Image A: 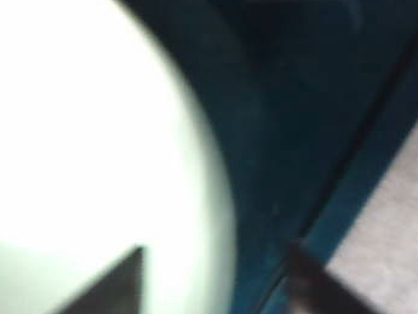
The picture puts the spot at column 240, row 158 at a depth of 159 mm.
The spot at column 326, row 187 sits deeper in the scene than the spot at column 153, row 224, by 22 mm.
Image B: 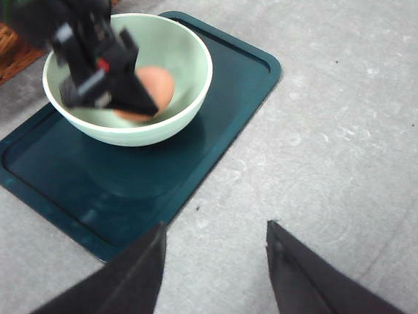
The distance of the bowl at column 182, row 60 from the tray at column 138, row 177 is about 113 mm.
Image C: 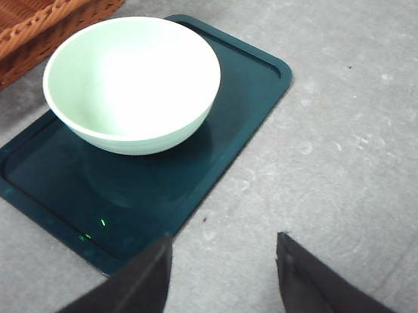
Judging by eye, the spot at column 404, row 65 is 377 mm from the camera.
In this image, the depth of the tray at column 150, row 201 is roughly 275 mm.
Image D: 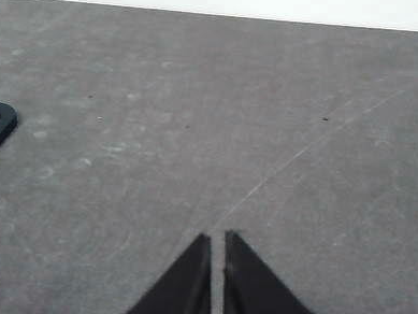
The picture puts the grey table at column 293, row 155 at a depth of 400 mm.
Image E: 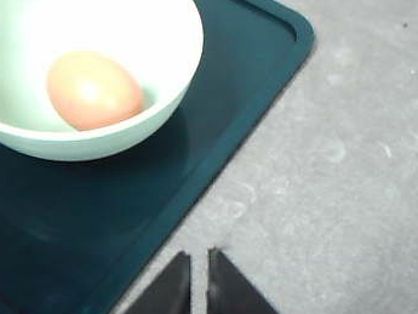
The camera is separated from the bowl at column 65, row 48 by 324 mm.
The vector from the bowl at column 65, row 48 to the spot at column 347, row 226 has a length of 191 mm.
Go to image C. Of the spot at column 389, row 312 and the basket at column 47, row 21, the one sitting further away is the basket at column 47, row 21.
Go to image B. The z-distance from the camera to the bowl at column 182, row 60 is 300 mm.
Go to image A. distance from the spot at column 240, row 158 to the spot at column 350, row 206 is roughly 34 mm
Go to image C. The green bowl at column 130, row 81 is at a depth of 321 mm.
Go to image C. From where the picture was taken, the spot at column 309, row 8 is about 425 mm away.
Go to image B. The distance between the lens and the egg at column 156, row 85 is 270 mm.
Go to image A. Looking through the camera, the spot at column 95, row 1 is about 106 mm away.
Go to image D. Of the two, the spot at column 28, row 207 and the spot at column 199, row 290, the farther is the spot at column 28, row 207.
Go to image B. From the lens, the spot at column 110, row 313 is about 72 mm away.
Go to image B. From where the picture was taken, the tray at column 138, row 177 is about 281 mm away.
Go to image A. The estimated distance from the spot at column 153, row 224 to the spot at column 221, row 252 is 25 mm.
